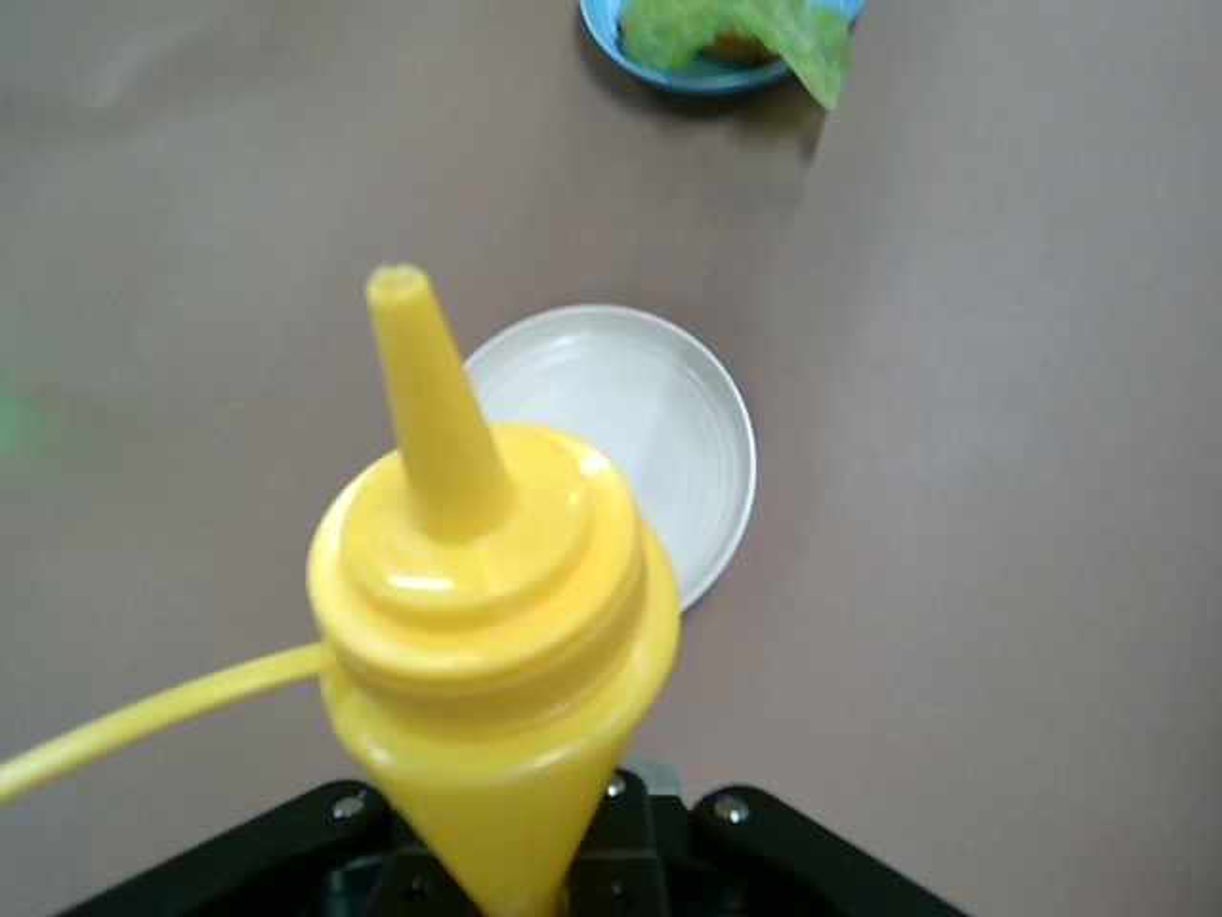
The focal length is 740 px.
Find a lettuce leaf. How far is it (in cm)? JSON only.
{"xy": [663, 33], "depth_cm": 47.4}
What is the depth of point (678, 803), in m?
0.12
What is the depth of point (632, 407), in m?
0.44
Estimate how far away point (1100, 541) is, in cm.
37.9
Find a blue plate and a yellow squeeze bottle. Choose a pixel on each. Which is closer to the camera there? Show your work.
Blue plate: pixel (707, 77), depth ≈ 47.2 cm
Yellow squeeze bottle: pixel (493, 593), depth ≈ 8.0 cm
Compare the depths: 8.0 < 47.2
Answer: yellow squeeze bottle
